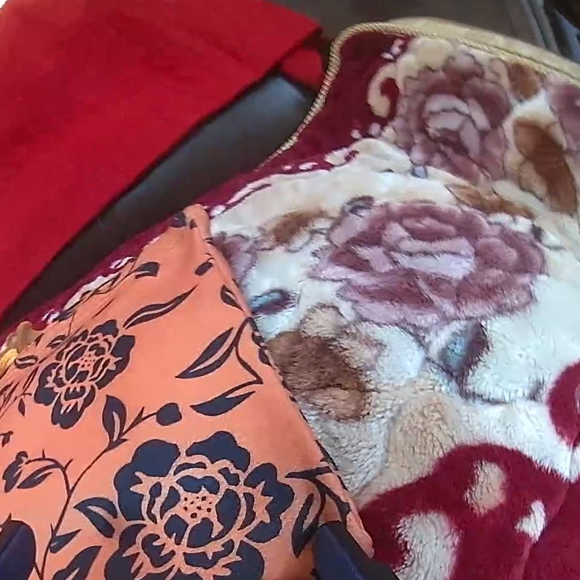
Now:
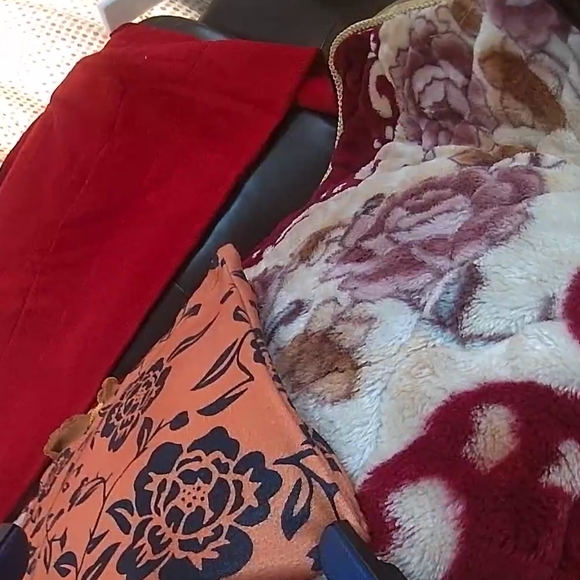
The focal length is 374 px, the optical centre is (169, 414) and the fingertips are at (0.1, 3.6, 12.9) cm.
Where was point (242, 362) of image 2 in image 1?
[244, 359]
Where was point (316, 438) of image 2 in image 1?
[324, 453]
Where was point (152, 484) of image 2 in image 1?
[142, 486]
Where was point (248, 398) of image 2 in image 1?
[257, 403]
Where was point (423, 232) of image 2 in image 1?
[427, 265]
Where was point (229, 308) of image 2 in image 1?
[212, 284]
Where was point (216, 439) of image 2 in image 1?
[222, 445]
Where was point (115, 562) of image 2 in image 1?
[101, 570]
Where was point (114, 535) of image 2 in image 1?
[90, 536]
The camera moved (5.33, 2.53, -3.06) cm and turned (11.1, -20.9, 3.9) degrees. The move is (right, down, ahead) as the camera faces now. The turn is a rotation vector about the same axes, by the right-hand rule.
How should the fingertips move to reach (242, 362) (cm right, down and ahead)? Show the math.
Match in image 1: (244, 359)
Lens distortion: small
With the camera's turn undone = (244, 359) rotated by (-11.1, 20.9, -3.9) degrees = (401, 419)
Parallax in x = 401 - 242 = 159 px
Pixels from centre = 401 - 169 = 232 px
Depth = (focal length · move right - pixels from centre · move ahead) / parallax = (374 · 5.33 - 232 · (-3.06)) / 159 = (1993.42 - (-709.92)) / 159 = 2703.34 / 159 = 17.0 cm
Right of the camera = (x - centre x) · depth / focal length = (242 - 169) · 17.0 / 374 = 3.3 cm
Down from the camera = (y - centre y) · depth / focal length = (362 - 414) · 17.0 / 374 = -2.4 cm
From the fingertips = (right, down, depth) - fingertips = (3.3, -2.4, 17.0) - (0.1, 3.6, 12.9) = (3.2, -6.0, 4.1) cm
If I closed now, would that point be between the fingertips? no
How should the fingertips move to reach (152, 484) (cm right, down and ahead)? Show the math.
Match in image 1: (142, 486)
Lens distortion: small
With the camera's turn undone = (142, 486) rotated by (-11.1, 20.9, -3.9) degrees = (293, 568)
Parallax in x = 293 - 152 = 141 px
Pixels from centre = 293 - 169 = 124 px
Depth = (focal length · move right - pixels from centre · move ahead) / parallax = (374 · 5.33 - 124 · (-3.06)) / 141 = (1993.42 - (-379.44)) / 141 = 2372.86 / 141 = 16.8 cm
Right of the camera = (x - centre x) · depth / focal length = (152 - 169) · 16.8 / 374 = -0.8 cm
Down from the camera = (y - centre y) · depth / focal length = (484 - 414) · 16.8 / 374 = 3.1 cm
From the fingertips = (right, down, depth) - fingertips = (-0.8, 3.1, 16.8) - (0.1, 3.6, 12.9) = (-0.9, -0.5, 3.9) cm
If I closed now, would that point be between the fingertips? no
